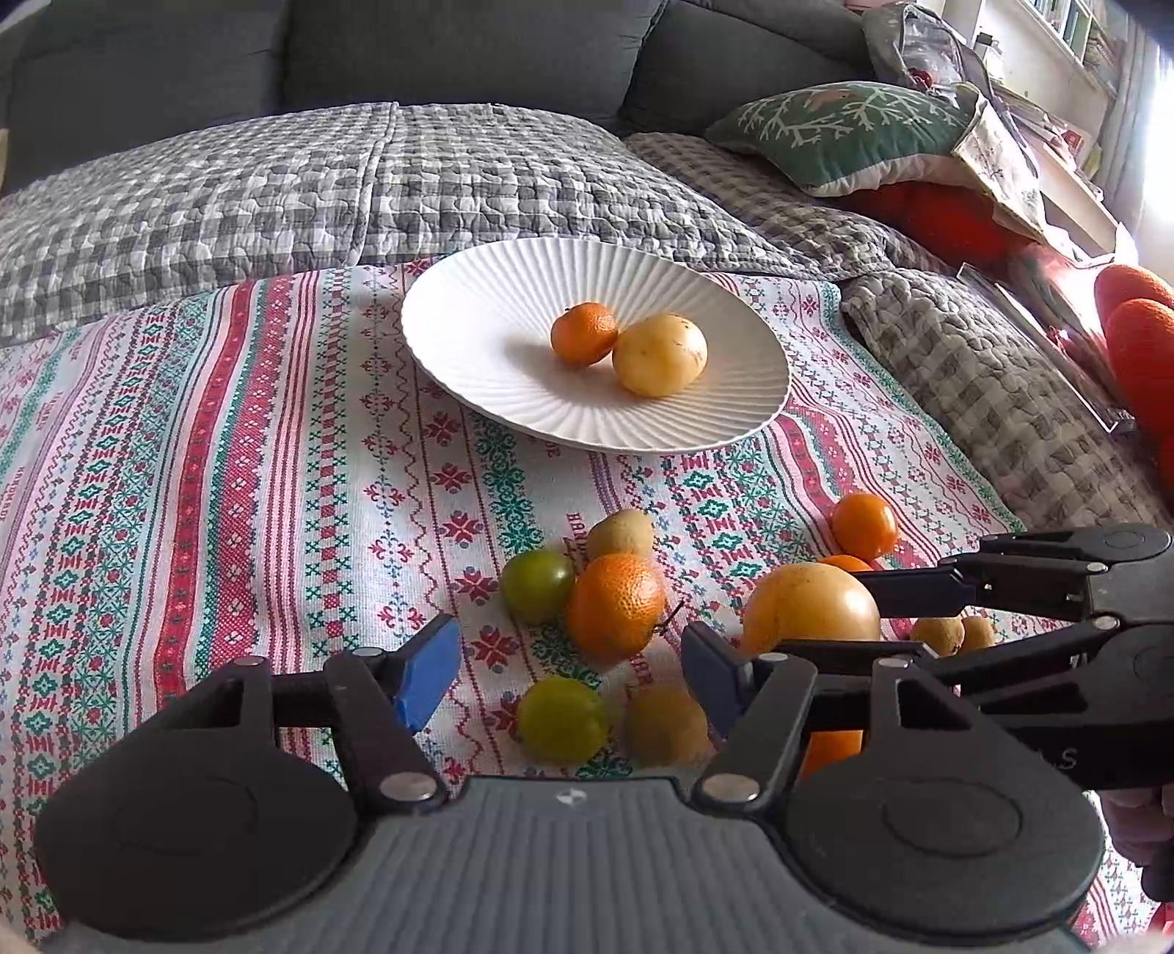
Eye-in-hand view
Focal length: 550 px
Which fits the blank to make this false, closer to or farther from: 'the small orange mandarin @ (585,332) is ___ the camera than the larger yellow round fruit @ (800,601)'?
Closer to

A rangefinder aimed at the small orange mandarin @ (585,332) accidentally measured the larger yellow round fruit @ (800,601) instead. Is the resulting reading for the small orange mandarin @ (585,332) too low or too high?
Too low

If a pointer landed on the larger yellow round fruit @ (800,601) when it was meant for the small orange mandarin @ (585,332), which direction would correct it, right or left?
Left

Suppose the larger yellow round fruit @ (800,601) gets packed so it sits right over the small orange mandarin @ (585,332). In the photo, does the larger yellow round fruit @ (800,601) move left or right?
Left

